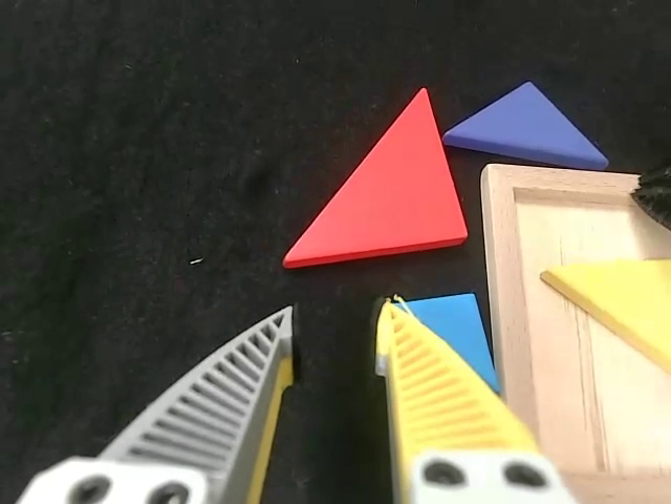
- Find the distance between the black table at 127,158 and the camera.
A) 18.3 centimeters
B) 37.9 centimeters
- A
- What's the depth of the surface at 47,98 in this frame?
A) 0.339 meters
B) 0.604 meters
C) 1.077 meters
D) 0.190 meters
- D
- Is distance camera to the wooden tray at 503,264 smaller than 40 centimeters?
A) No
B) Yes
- B
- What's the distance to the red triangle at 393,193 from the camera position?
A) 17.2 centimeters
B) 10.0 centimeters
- A
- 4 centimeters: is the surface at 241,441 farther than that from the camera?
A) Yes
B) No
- A
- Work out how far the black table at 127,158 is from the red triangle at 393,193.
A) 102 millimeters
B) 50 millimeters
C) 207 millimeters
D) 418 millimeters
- A
